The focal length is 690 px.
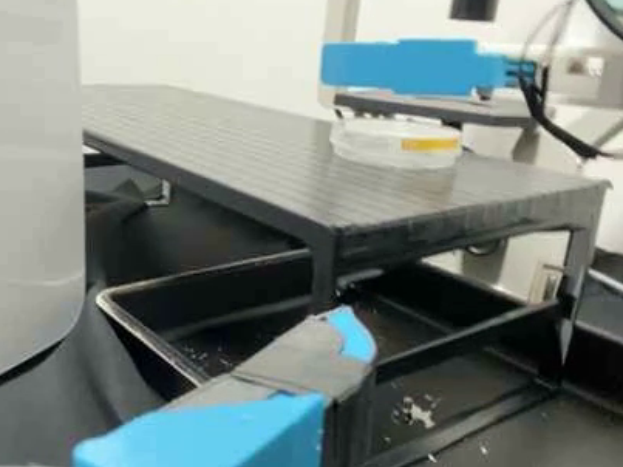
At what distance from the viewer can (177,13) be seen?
124.6 centimetres

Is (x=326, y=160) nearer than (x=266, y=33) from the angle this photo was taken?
Yes

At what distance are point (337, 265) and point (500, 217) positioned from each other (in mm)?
121

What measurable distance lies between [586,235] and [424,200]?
0.515 feet

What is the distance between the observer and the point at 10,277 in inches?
16.56

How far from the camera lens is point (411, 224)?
0.339 m

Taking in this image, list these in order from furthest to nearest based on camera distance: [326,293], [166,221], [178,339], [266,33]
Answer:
[266,33], [166,221], [178,339], [326,293]

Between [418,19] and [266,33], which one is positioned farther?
[266,33]

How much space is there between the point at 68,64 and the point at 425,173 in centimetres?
23.6

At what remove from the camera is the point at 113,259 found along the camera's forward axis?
65.6 centimetres

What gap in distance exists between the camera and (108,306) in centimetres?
46.8

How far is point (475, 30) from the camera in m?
0.946

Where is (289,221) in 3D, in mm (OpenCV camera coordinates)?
(-10, -6, 330)

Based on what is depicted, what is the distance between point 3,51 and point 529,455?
1.272ft

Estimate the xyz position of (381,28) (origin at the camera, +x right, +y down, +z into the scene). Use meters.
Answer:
(0.101, -0.303, 1.052)

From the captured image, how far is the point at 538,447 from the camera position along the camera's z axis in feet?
1.429

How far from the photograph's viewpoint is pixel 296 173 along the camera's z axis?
41.3cm
